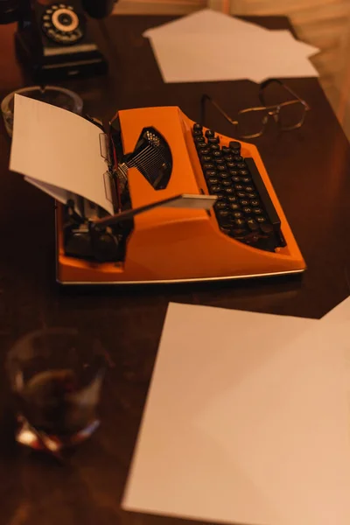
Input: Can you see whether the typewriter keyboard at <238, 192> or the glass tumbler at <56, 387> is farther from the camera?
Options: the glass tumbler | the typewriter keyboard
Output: the typewriter keyboard
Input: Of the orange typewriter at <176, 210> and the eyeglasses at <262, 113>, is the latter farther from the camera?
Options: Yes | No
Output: Yes
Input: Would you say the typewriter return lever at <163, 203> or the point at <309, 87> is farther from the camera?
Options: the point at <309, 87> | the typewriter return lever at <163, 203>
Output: the point at <309, 87>
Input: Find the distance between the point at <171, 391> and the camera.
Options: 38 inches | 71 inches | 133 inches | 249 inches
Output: 38 inches
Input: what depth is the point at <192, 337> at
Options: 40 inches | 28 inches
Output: 40 inches
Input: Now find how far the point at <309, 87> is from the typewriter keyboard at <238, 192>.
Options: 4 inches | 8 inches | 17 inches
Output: 17 inches
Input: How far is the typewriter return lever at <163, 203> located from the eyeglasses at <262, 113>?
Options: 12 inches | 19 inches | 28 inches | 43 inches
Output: 19 inches
